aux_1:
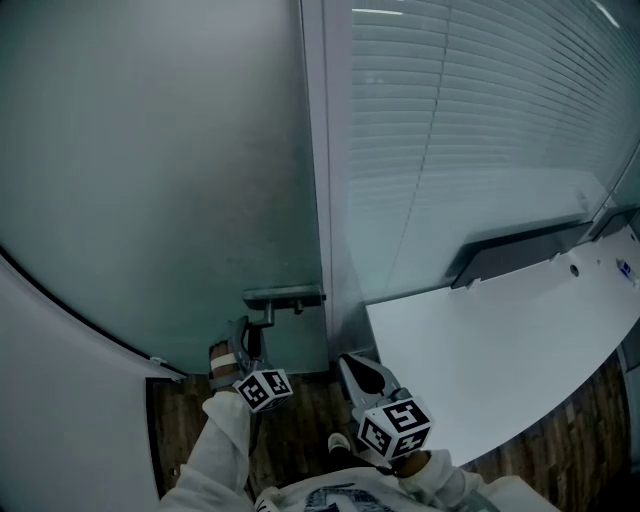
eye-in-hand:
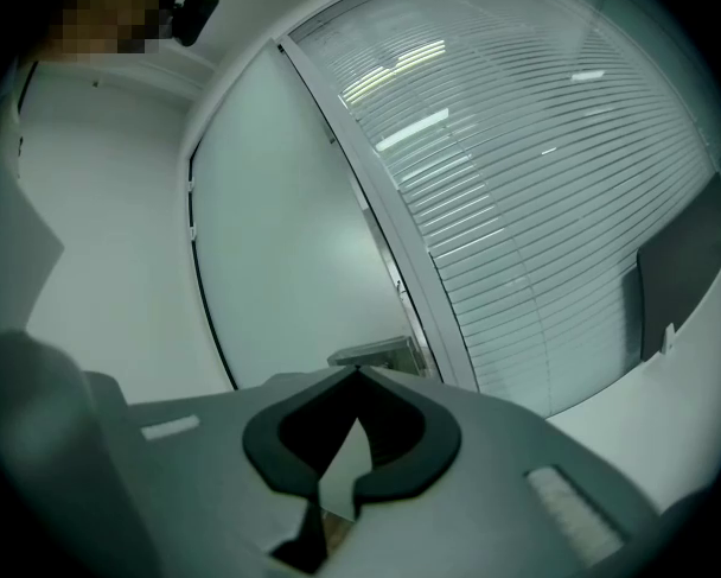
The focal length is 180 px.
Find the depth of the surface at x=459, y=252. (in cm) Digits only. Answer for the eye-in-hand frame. 27.6
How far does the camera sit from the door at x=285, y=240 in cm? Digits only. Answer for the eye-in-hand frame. 42.3
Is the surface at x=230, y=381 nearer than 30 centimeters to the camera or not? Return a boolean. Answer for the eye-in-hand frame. false
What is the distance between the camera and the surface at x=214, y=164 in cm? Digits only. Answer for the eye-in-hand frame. 55.0
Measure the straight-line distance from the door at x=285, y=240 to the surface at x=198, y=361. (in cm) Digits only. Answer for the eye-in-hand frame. 78.3
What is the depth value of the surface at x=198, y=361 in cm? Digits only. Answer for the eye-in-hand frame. 64.9
